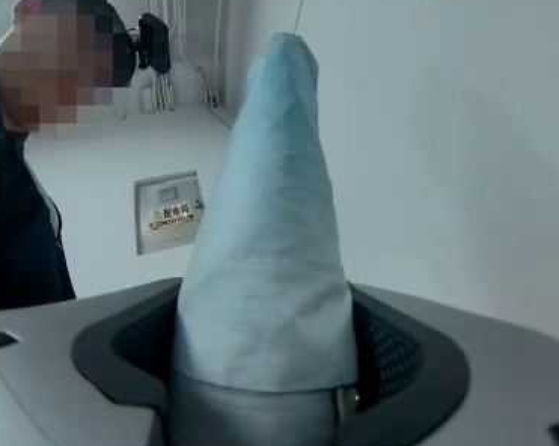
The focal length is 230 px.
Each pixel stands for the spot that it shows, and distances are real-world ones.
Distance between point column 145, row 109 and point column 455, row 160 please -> Roughly 222 cm.
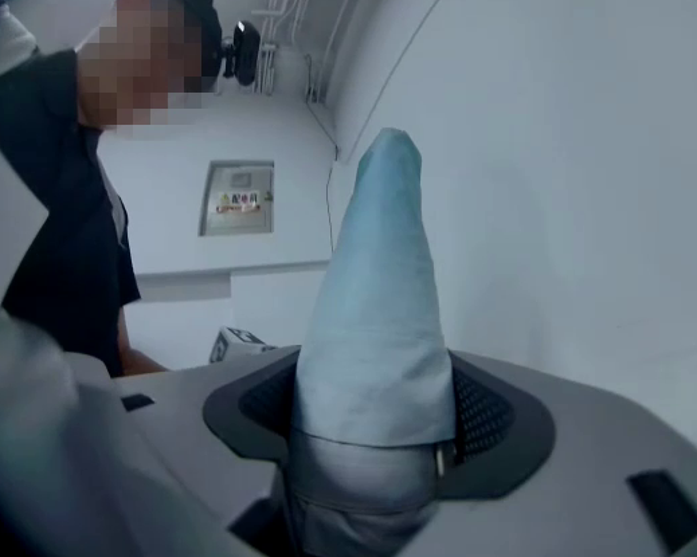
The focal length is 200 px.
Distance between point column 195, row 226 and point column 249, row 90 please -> Roughly 129 cm.
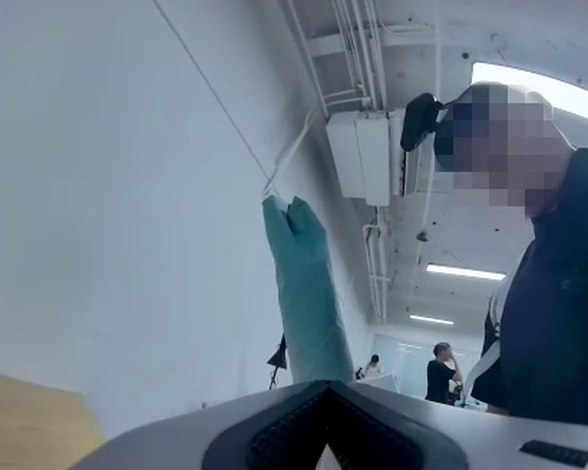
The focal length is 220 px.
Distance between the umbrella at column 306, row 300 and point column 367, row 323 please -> Roughly 630 cm.
